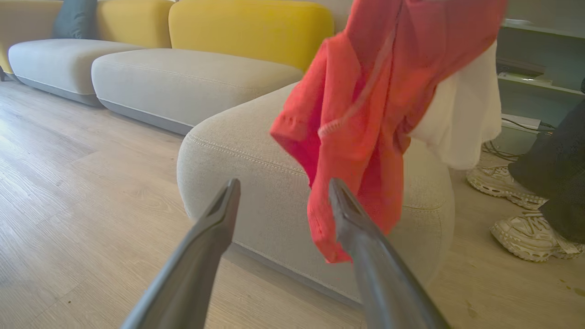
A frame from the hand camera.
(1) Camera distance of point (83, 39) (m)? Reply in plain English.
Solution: Estimated at 1.659 m.
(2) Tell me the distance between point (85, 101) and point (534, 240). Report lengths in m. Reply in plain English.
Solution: My estimate is 2.272 m.
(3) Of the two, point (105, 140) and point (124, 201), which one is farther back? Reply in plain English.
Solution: Point (105, 140) sits farther back.
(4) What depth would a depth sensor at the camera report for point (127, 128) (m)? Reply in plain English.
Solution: 1.210 m, roughly.
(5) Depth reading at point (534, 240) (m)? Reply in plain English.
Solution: That's 0.650 m.
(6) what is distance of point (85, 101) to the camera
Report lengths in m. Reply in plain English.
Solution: Looks like 1.375 m.
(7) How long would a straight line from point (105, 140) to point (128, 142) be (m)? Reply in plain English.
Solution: About 0.115 m apart.
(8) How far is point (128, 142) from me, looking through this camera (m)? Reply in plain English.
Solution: That's 1.095 m.
